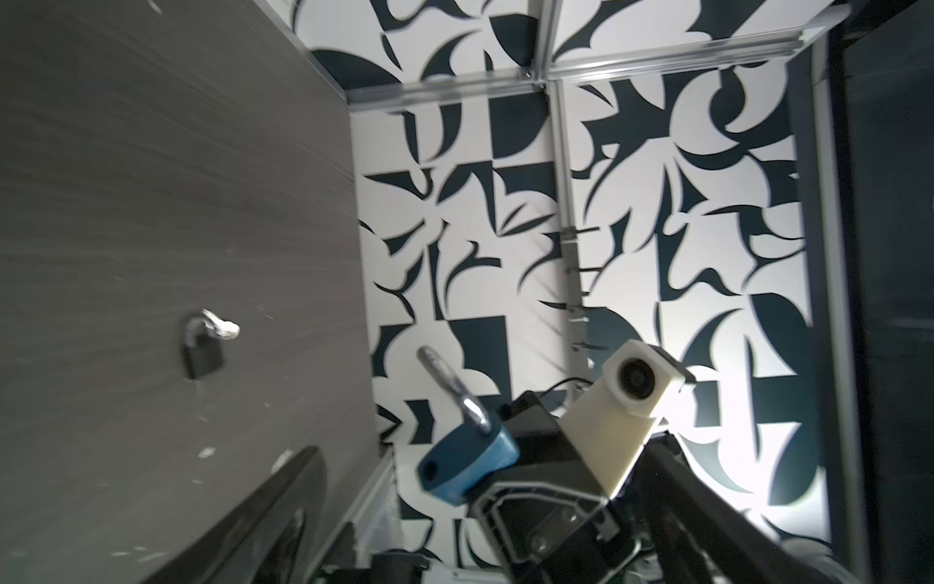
Q: Cropping slivers off the image's lower edge, which object is lost sooner, the small dark padlock seen at <206, 331> or the blue padlock seen at <478, 448>?
1: the blue padlock 2: the small dark padlock
A: 1: the blue padlock
Q: Would you need to subtract from the small dark padlock seen at <206, 331>'s x-coordinate to reach the centre's x?
1: no 2: yes
A: 1: no
Q: Which side of the blue padlock seen at <478, 448>, left or right from the camera's view, can a gripper come in from sideways with no risk of bumping the small dark padlock seen at <206, 331>?
1: left 2: right
A: 2: right
Q: Suppose the small dark padlock seen at <206, 331> and the blue padlock seen at <478, 448> were aligned directly in front of the lens, one behind the other. Which would hide the other, the small dark padlock seen at <206, 331> or the blue padlock seen at <478, 448>?
1: the blue padlock 2: the small dark padlock
A: 1: the blue padlock
